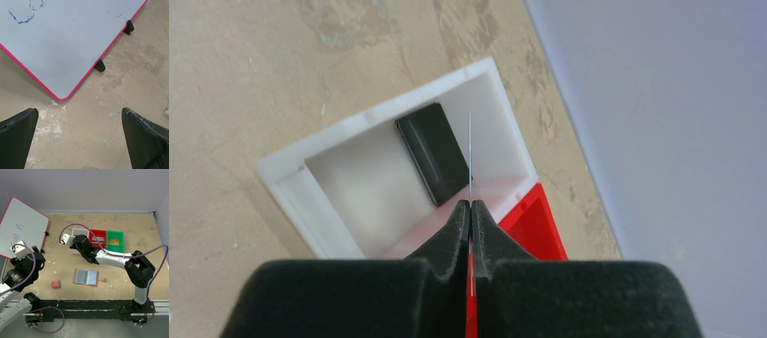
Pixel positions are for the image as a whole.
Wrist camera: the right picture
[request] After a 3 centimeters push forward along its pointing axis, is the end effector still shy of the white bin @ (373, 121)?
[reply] yes
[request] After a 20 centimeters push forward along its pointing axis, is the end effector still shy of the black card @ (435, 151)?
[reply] no
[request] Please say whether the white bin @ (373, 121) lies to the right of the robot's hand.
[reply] no
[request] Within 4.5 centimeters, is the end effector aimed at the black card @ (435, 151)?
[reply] no
